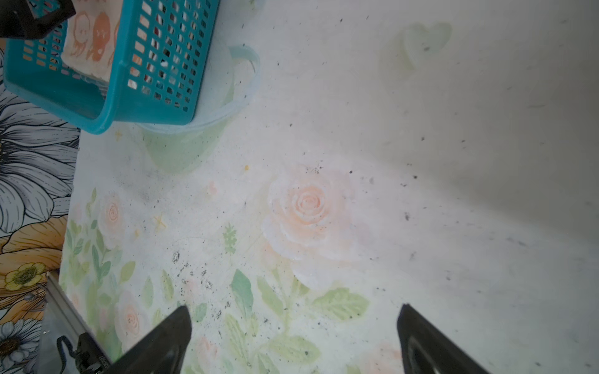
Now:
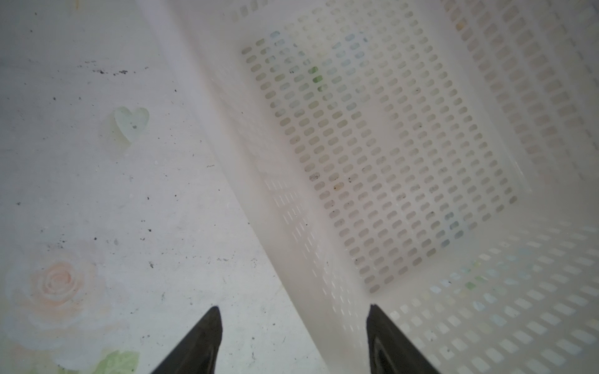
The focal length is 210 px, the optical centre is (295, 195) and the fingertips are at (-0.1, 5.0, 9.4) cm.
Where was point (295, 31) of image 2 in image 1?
out of view
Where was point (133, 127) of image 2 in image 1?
[424, 49]
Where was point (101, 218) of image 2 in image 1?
[362, 152]
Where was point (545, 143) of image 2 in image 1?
out of view
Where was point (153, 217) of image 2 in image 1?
[423, 162]
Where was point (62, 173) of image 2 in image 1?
[333, 99]
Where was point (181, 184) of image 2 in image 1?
[476, 127]
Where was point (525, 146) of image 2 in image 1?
out of view
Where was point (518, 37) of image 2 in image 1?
out of view
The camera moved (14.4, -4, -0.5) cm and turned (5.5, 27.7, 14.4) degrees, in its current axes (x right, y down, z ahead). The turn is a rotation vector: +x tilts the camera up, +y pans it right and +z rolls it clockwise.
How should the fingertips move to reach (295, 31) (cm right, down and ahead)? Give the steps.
Same point in image 1: out of view, so can't triangulate
Depth by eye ≈ 21.4 cm
Right of the camera ≈ 0.1 cm
Down from the camera ≈ -15.7 cm
From the fingertips = (right, down, depth) − fingertips = (0.1, -15.7, 21.4) − (-0.1, 5.0, 9.4) = (0.2, -20.7, 12.0) cm
Between the fingers? no
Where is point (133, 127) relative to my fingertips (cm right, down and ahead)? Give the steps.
Same point in image 1: (424, 49)
Lens distortion: small
Corrected for the turn = (424, 49) rotated by (-5.5, -27.7, -14.4) degrees = (277, 80)
Shift in x = 277 − 133 = 144 px
Pixels from centre = 277 − 295 = -18 px
Depth = (focal length × move right − pixels from centre × move ahead) ÷ shift = (210 × 14.4 − (-18) × (-0.5)) ÷ 144 = (3024 − 9) ÷ 144 = 3015 ÷ 144 = 20.9 cm
Right of the camera ≈ -16.1 cm
Down from the camera ≈ -6.4 cm
From the fingertips = (right, down, depth) − fingertips = (-16.1, -6.4, 20.9) − (-0.1, 5.0, 9.4) = (-16.0, -11.4, 11.5) cm
Between the fingers? no
